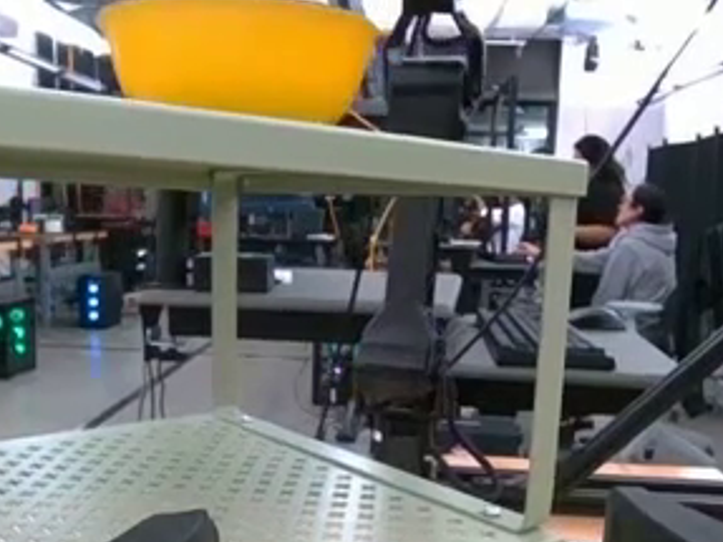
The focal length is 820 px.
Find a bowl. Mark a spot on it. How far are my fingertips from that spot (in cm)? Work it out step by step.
Where the fingertips would meet: pixel (405, 519), depth ≈ 11.0 cm
Bowl: pixel (248, 54), depth ≈ 31.2 cm
Ahead = object depth - fingertip depth = 31.2 - 11.0 = 20.2 cm
Right of the fingertips ≈ -4.1 cm
Down from the fingertips ≈ -14.3 cm
Straight-line distance = √(ahead² + right² + down²) = √(20.2² + (-4.1)² + (-14.3)²) = 25.1 cm
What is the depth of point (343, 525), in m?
0.308
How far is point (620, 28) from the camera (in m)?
4.035
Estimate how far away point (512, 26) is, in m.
4.055
